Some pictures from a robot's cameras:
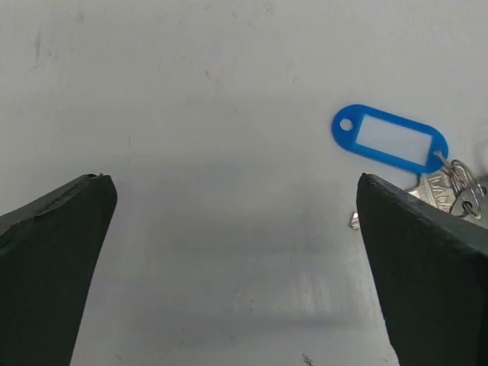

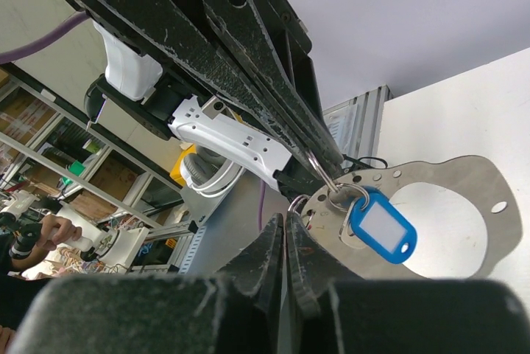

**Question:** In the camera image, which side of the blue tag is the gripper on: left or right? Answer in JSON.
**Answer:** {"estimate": "left"}

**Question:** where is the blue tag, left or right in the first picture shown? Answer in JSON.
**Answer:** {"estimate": "right"}

